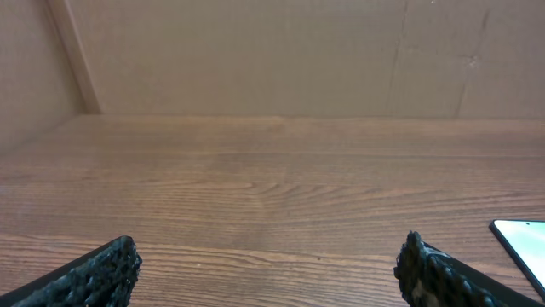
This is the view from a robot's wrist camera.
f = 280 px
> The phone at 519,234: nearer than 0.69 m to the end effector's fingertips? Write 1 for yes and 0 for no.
1
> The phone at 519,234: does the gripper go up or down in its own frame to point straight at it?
down
